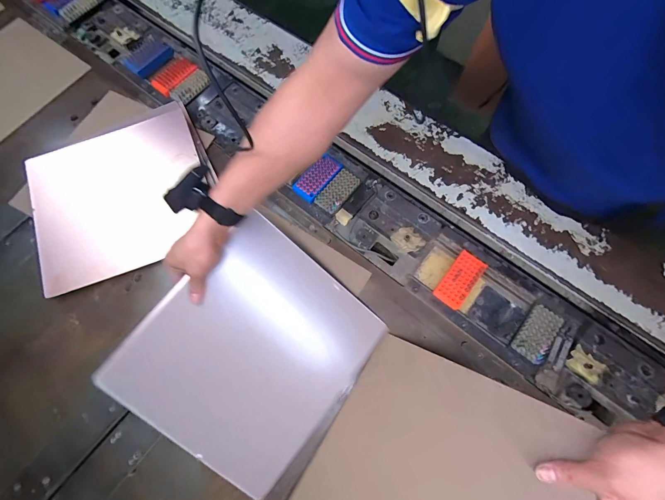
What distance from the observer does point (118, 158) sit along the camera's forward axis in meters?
0.69

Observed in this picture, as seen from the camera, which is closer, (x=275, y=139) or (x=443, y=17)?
(x=443, y=17)

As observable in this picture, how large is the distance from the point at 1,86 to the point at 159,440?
1.02m

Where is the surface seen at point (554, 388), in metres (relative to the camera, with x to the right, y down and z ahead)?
(0.403, 0.252, 0.553)

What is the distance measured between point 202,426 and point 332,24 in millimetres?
613

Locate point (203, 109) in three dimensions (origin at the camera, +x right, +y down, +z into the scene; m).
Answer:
(-0.318, -0.345, 0.751)

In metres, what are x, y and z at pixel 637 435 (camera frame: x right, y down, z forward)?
(0.299, 0.181, 0.299)

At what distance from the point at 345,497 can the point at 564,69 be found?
2.133ft

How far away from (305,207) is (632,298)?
2.065ft

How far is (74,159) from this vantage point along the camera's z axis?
0.69 meters

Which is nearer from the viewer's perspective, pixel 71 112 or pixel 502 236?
pixel 502 236

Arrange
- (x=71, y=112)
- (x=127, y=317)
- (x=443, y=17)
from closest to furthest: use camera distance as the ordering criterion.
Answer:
(x=443, y=17), (x=127, y=317), (x=71, y=112)

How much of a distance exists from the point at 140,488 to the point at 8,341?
39.1 cm

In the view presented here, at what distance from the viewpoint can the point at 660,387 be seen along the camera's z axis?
0.55 metres

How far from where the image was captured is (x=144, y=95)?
0.79 metres

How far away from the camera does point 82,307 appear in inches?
24.14

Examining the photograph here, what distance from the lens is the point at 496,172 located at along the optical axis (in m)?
0.62

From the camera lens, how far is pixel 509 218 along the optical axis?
23.10 inches

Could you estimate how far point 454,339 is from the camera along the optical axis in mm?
575

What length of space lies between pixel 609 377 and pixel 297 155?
676 mm

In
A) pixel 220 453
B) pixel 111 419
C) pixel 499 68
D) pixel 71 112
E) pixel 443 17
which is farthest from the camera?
pixel 499 68

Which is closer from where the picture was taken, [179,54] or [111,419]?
[111,419]

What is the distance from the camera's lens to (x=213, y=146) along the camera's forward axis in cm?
71.8
